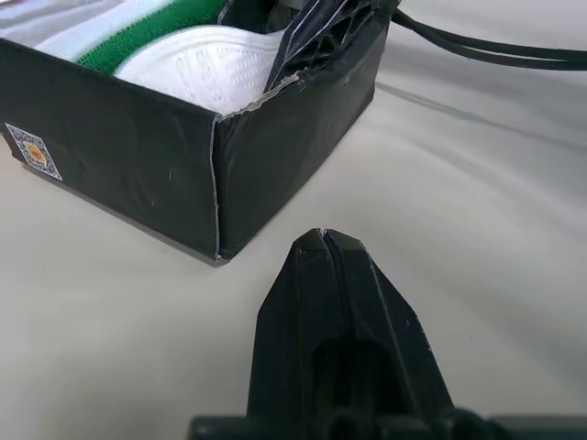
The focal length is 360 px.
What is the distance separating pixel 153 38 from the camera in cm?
17.5

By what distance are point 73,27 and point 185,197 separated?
0.101m

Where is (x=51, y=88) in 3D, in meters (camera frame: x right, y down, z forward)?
(-0.087, -0.048, 0.128)

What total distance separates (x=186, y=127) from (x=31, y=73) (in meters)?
0.070

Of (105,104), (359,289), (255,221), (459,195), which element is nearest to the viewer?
(359,289)

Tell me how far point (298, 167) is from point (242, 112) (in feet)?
0.196

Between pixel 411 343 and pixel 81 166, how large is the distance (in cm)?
14.5

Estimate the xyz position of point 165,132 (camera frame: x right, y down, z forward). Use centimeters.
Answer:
(-4.1, -2.8, 11.4)

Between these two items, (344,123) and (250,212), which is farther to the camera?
(344,123)

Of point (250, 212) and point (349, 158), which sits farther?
point (349, 158)

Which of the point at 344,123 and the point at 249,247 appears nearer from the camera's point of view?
the point at 249,247

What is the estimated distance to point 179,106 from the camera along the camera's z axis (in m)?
0.105

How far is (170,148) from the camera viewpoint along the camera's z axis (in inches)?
4.59

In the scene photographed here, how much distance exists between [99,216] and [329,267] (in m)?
0.130

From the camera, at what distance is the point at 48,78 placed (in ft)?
0.413

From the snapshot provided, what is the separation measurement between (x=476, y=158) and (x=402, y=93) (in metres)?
0.075

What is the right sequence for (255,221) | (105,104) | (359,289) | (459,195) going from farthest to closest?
(459,195)
(255,221)
(105,104)
(359,289)

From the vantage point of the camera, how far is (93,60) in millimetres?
158

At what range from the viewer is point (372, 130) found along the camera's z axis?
0.222 meters

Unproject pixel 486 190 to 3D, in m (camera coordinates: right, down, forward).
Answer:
(0.103, -0.017, 0.191)

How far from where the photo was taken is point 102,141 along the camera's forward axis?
0.131 meters

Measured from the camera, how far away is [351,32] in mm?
151

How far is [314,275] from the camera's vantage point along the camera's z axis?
70 mm
